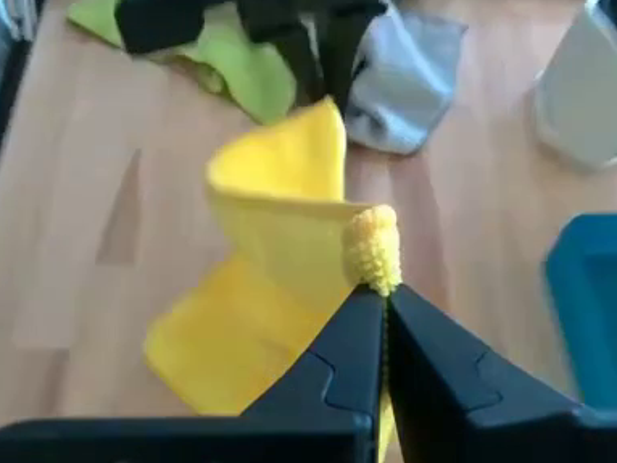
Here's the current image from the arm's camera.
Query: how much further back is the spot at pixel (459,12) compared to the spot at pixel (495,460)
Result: 0.555 m.
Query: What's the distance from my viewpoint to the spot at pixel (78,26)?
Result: 0.559 m.
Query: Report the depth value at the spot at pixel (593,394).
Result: 0.396 m.
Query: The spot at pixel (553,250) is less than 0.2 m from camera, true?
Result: No.
